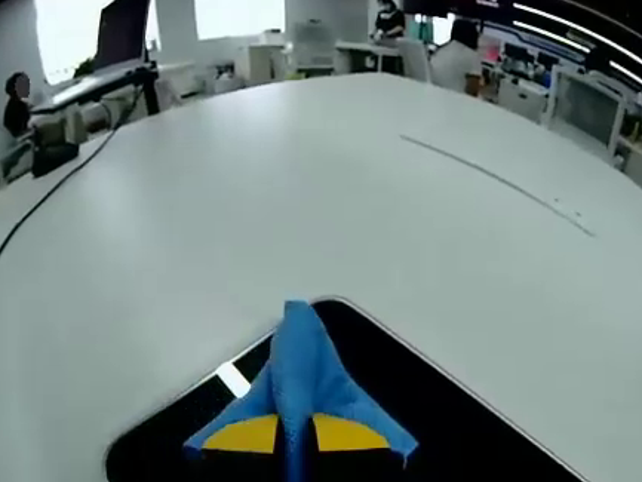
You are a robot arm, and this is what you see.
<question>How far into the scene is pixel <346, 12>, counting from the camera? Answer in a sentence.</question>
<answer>I'd say 195.9 inches.</answer>
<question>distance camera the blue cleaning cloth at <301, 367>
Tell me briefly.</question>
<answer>Maybe 4.6 inches.</answer>
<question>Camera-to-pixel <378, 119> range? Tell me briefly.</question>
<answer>19.0 inches.</answer>
